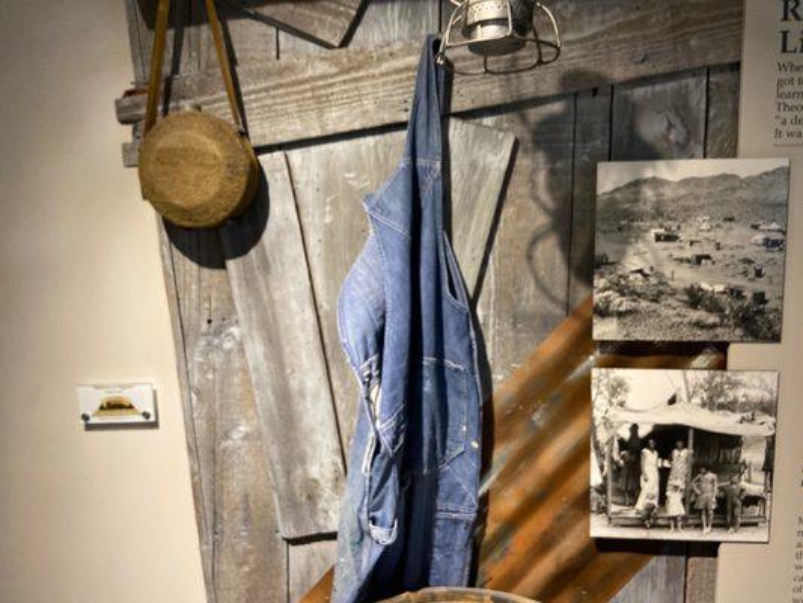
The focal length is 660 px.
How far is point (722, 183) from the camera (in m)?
1.16
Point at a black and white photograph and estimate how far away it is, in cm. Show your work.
Pixel: (690, 250)
Edges: (594, 284), (785, 216)
Apparent size = √((785 − 594)² + (284 − 216)²) = 203 px
Actual size ≈ 36.2 cm
Depth = focal length × actual size / apparent size = 660 × 36.2 / 203 = 117.7 cm
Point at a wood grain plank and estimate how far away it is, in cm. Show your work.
Pixel: (285, 356)
Edges: (261, 157), (312, 534)
Apparent size = √((312 − 261)² + (534 − 157)²) = 380 px
Actual size ≈ 71.7 cm
Depth = focal length × actual size / apparent size = 660 × 71.7 / 380 = 124.5 cm
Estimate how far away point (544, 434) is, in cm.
126.0
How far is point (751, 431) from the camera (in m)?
1.21
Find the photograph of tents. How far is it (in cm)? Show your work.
Pixel: (683, 454)
Edges: (591, 463), (773, 446)
Apparent size = √((773 − 591)² + (463 − 446)²) = 183 px
Actual size ≈ 33.9 cm
Depth = focal length × actual size / apparent size = 660 × 33.9 / 183 = 122.3 cm
